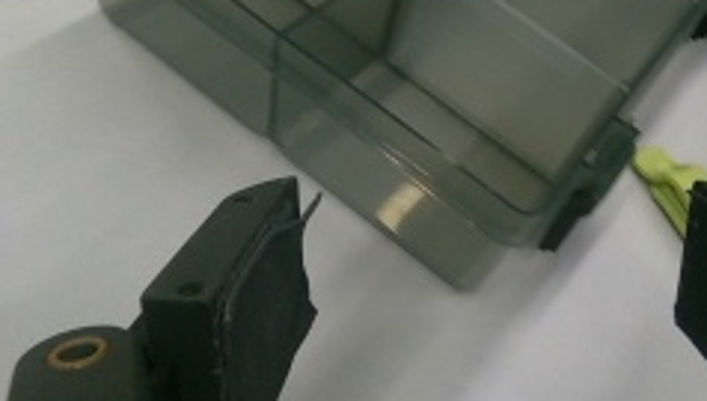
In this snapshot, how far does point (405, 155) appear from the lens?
13.0 cm

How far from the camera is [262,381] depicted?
87mm

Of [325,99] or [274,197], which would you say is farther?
[325,99]

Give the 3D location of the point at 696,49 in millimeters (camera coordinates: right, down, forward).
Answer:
(125, -55, 222)

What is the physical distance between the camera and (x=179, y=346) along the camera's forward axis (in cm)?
7.5

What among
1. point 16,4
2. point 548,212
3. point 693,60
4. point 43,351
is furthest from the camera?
point 693,60

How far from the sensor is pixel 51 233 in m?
0.15

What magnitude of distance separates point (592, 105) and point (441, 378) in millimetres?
75

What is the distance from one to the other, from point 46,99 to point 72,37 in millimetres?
22

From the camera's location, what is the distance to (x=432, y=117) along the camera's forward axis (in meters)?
0.18

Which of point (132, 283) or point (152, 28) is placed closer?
point (132, 283)

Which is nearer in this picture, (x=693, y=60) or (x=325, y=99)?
(x=325, y=99)

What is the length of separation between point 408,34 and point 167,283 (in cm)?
12.0

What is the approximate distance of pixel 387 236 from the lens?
16.1cm

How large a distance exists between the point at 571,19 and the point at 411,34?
5.5cm

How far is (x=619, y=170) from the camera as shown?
0.15m

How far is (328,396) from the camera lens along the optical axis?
0.14 metres

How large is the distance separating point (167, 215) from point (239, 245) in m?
0.08

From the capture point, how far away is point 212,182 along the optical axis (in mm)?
163

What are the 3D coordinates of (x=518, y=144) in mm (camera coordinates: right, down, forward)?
(46, -16, 176)

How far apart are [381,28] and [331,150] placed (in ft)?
0.15

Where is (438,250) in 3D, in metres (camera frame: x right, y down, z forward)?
(0.020, 0.012, 0.150)

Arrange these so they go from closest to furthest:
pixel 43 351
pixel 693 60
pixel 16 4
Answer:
pixel 43 351 → pixel 16 4 → pixel 693 60
